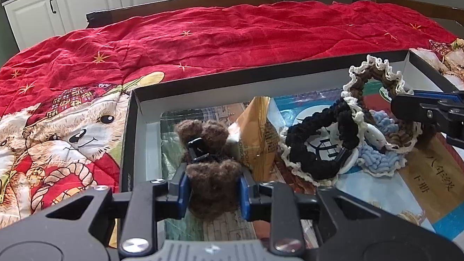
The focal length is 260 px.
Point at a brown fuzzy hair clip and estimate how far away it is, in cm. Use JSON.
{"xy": [213, 181], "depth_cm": 13.3}
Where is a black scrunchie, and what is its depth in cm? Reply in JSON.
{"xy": [339, 113], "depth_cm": 17.4}
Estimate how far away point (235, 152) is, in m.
0.16
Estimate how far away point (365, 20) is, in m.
0.41
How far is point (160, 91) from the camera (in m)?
0.22
